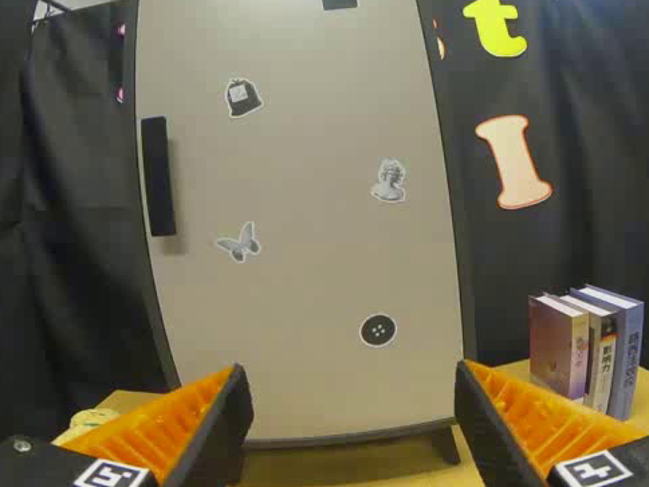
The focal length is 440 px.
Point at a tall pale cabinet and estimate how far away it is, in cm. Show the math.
Pixel: (301, 181)
Endpoints: (145, 190), (445, 158)
Apparent size = √((445 - 145)² + (190 - 158)²) = 302 px
Real size ≈ 32.6 cm
Depth = focal length · real size / apparent size = 440 · 32.6 / 302 = 47.5 cm
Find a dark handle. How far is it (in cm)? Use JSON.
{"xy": [157, 177], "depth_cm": 43.5}
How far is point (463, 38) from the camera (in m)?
1.210
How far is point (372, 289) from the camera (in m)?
0.455
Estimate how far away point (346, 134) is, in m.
0.461
